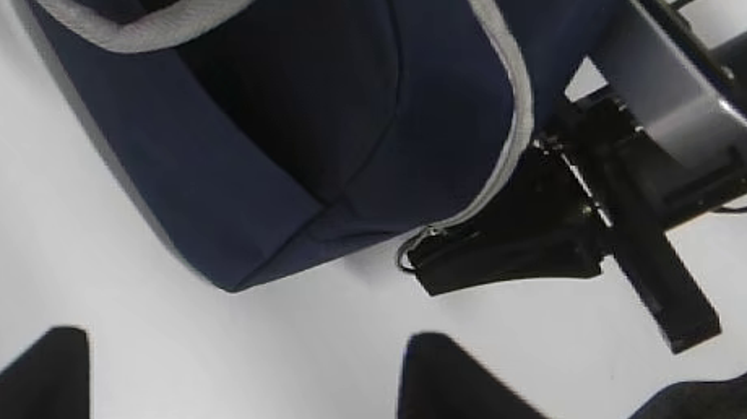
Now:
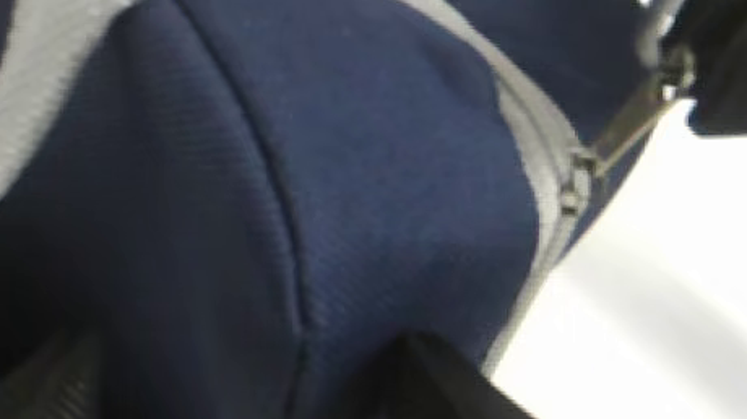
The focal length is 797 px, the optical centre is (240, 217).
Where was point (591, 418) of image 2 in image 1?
hidden
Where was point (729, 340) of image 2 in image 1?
out of view
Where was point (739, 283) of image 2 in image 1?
out of view
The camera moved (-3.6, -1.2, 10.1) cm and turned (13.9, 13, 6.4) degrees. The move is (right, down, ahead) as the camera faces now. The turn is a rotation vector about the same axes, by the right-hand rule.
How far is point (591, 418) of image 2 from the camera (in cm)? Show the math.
Match in image 1: hidden, so can't triangulate
Depth by eye ≈ 39.3 cm
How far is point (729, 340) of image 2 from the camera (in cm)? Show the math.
Match in image 1: out of view, so can't triangulate
Depth by eye ≈ 45.0 cm
